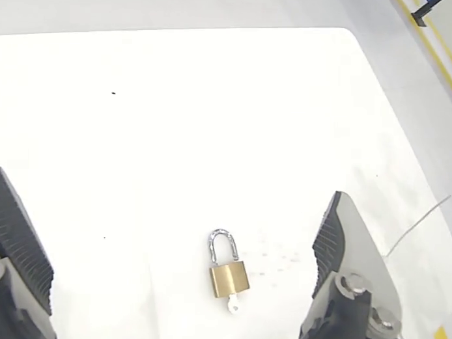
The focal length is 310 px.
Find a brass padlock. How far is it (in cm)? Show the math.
Position in the image: (230, 280)
Edge pixels: (220, 229), (236, 312)
Size in the image = √((236 - 220)² + (312 - 229)²) = 85 px
Physical size ≈ 9.7 cm
Distance = focal length · physical size / size in the image = 310 · 9.7 / 85 = 35.4 cm
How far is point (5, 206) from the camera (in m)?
0.098
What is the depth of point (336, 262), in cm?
9.4
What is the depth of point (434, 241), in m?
0.562
